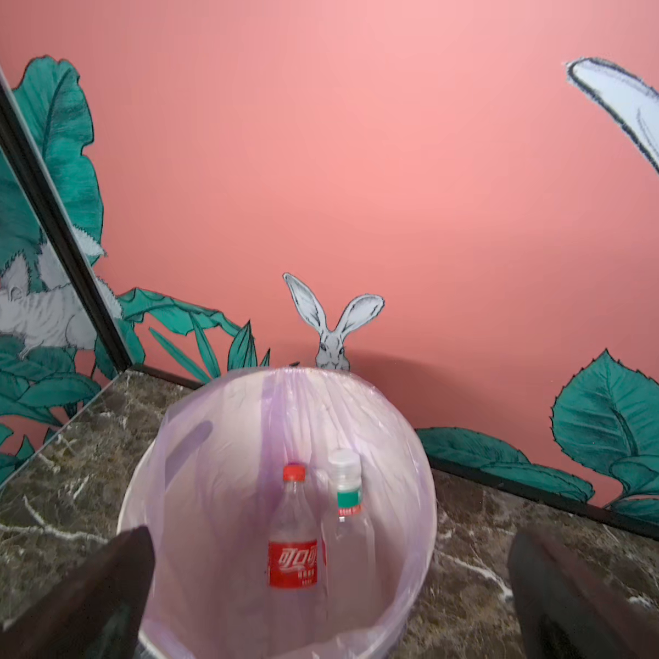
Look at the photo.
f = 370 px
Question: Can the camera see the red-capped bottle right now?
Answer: Yes.

